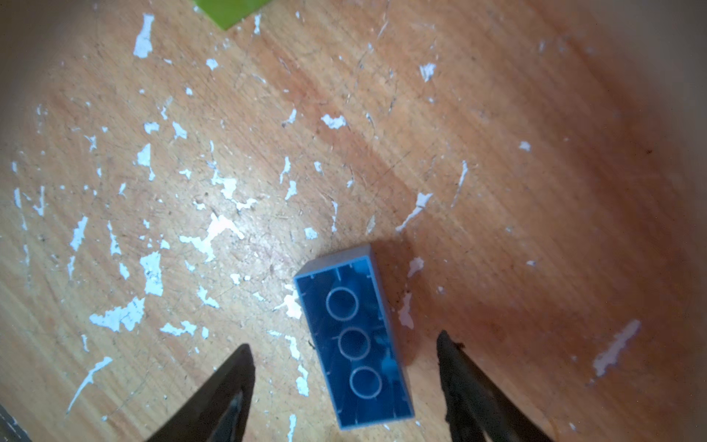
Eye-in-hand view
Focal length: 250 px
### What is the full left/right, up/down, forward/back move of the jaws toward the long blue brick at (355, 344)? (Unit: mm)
Right by 3 millimetres, then up by 1 millimetre, then forward by 4 millimetres

